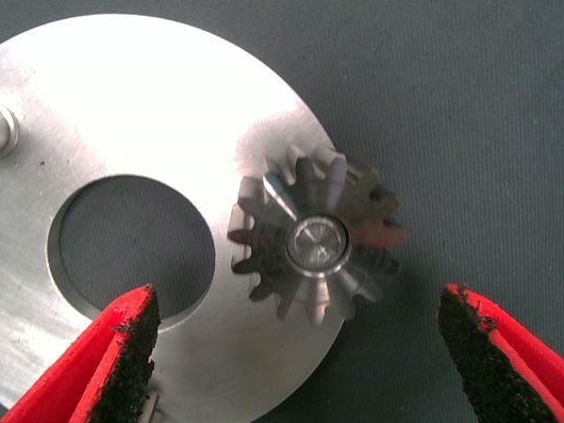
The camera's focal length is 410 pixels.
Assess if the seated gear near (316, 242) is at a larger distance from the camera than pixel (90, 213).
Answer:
Nope.
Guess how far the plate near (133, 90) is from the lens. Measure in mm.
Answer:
109 millimetres.
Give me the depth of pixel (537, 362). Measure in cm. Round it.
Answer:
7 centimetres.
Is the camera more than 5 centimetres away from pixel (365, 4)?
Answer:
Yep.
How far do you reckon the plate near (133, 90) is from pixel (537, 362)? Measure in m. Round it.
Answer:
0.11 metres.
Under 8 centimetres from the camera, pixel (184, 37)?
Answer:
Nope.
